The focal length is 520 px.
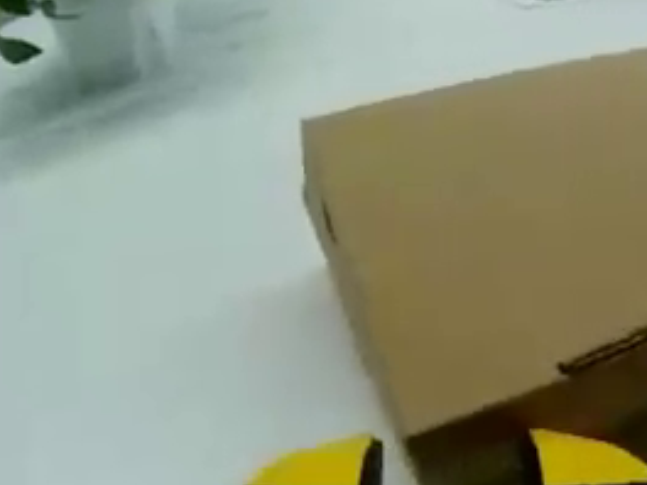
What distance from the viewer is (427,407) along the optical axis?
0.11 meters

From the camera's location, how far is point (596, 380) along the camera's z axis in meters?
0.11

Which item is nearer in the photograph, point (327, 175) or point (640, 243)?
point (640, 243)

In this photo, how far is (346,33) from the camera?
499 mm

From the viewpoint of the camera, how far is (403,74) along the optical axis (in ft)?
1.38

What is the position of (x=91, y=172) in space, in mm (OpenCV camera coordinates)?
(-201, -55, 410)

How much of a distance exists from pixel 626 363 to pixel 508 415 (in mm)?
36

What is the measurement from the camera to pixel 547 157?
0.16 meters

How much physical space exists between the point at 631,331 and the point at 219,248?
248 mm

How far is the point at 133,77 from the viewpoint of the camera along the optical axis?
52.7cm

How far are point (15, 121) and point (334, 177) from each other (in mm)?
536

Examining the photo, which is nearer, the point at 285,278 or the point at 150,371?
the point at 150,371

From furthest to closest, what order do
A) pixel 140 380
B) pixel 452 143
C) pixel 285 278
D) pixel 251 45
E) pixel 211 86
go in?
pixel 251 45
pixel 211 86
pixel 285 278
pixel 140 380
pixel 452 143

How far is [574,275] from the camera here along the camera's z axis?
0.12 m

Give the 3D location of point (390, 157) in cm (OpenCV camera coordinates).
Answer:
(2.3, -3.0, 17.8)

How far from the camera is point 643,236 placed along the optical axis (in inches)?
5.00

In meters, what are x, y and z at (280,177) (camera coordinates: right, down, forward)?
(-0.030, -0.043, 0.351)

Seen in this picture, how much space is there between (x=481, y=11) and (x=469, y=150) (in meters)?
0.40

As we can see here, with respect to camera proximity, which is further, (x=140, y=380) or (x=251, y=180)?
(x=251, y=180)

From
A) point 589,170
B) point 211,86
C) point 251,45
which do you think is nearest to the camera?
point 589,170

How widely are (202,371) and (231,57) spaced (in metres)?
0.36

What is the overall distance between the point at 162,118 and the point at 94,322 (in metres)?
0.22

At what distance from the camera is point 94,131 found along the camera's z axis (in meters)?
0.46
